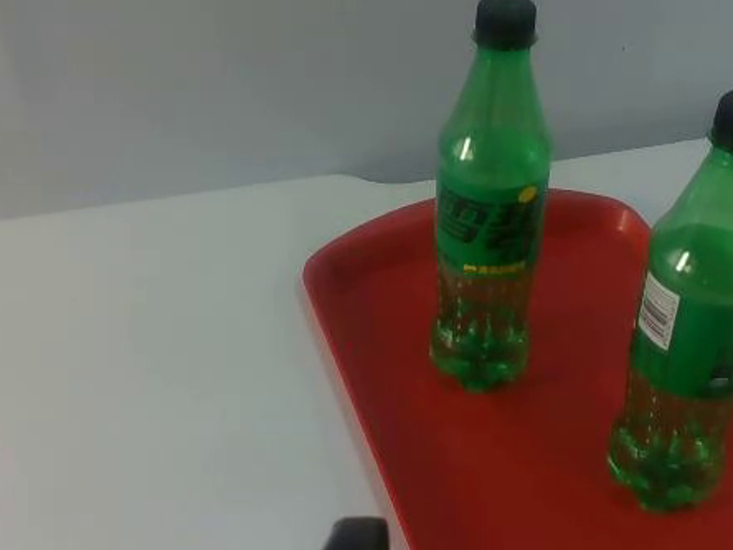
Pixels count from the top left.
Where along the depth axis is the surface at (314, 40), counting from the camera?
A. 133 cm
B. 74 cm

B

Which sits closer to the camera, the surface at (489, 388) or the surface at (494, 134), in this frame?
A. the surface at (489, 388)
B. the surface at (494, 134)

B

Between the surface at (240, 491) and the surface at (190, 190), how much farther out is the latter?
A. 23 cm
B. 40 cm

A

